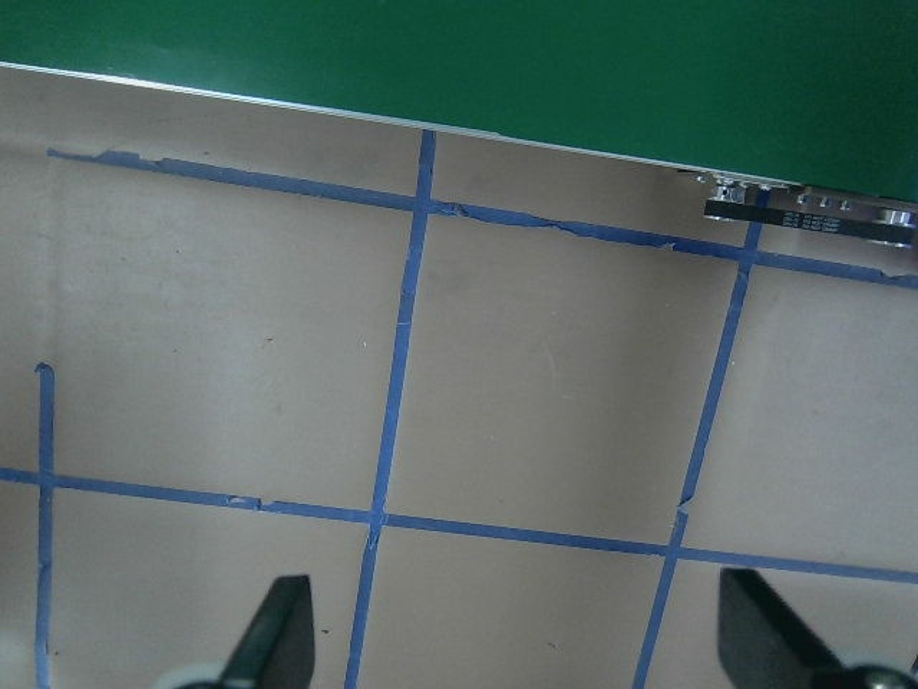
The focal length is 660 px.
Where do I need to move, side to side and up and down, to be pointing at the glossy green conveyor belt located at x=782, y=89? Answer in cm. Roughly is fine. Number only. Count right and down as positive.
17, -18
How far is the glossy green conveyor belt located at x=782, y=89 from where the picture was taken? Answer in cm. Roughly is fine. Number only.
38
